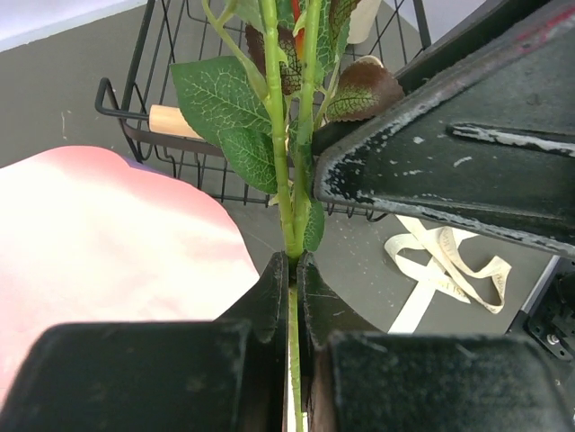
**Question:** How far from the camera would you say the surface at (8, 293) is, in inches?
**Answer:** 13.4

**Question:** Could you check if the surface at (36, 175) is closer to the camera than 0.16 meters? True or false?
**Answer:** False.

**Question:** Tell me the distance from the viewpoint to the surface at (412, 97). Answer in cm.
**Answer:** 7.9

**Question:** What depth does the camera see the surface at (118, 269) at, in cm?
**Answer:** 37.3

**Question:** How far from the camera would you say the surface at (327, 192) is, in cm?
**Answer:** 9.0

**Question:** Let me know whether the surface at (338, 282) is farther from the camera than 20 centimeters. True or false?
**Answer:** True.

